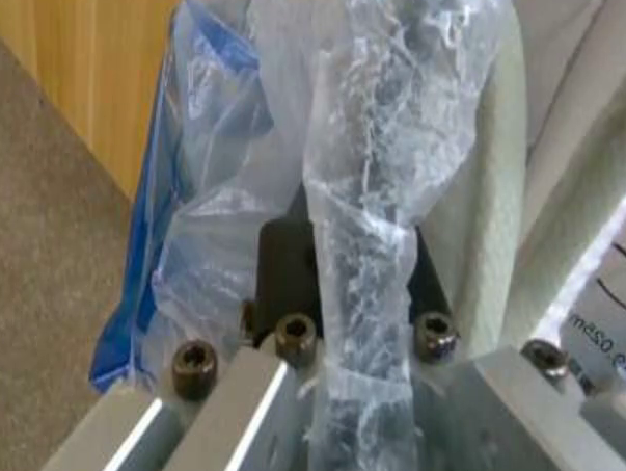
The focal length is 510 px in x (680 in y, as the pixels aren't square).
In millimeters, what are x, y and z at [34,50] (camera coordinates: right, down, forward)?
(-294, -146, 512)

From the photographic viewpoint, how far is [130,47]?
0.43 metres

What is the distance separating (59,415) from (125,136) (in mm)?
195

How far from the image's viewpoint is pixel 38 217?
46.3 centimetres

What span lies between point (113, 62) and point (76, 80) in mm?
65

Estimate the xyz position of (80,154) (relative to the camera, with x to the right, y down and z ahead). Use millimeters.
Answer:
(-242, -63, 511)

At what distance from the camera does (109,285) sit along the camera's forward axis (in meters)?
0.46

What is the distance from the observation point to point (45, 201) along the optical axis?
0.47m

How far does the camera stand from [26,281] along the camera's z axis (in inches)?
16.95

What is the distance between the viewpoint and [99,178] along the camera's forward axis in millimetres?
506

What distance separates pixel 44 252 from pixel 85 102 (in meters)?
0.12

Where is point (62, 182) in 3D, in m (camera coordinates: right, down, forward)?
(-0.250, -0.040, 0.489)

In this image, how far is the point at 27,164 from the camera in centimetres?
48.5

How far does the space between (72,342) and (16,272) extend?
72mm

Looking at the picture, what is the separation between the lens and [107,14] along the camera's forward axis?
1.427ft

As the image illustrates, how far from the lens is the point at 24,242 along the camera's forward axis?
446 millimetres
